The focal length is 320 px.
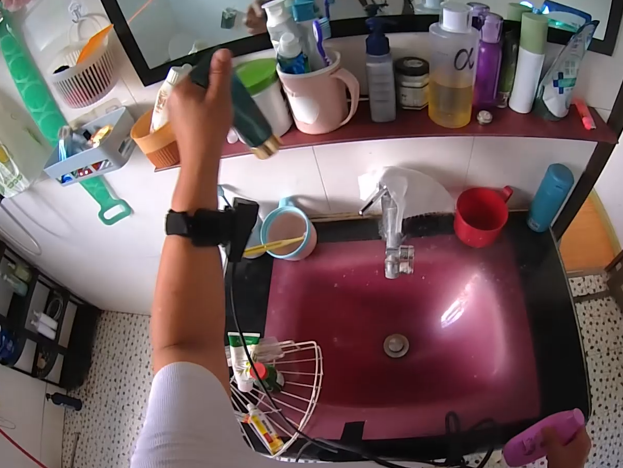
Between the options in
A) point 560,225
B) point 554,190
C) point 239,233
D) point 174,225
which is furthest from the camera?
point 560,225

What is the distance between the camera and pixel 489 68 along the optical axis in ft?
1.139

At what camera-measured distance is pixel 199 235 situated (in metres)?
0.307

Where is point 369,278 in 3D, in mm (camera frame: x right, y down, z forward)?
(126, 98, 685)

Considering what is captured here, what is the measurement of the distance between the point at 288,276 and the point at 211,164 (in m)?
0.415

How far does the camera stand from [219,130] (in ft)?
0.956

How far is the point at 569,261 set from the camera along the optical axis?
1210mm

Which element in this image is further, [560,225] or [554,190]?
[560,225]

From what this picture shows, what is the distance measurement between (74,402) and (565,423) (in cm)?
217.9

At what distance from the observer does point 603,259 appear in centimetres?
110.5

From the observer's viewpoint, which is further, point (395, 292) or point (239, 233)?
point (395, 292)

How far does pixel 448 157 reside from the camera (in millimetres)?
565

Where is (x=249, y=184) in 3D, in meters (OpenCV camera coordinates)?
(-0.133, -0.105, 0.667)

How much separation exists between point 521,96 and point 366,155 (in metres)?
0.301

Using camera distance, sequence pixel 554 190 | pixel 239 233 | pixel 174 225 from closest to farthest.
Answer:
pixel 174 225 → pixel 239 233 → pixel 554 190

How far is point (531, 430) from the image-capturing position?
1.126ft

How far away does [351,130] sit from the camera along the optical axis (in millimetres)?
433

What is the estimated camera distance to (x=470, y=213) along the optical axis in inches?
25.18

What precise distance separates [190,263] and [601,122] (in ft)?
2.143

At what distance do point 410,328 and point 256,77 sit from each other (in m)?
0.593

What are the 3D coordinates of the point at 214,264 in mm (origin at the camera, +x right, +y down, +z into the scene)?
(-105, 33, 333)

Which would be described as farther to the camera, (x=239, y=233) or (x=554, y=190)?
(x=554, y=190)

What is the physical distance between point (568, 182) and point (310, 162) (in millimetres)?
515
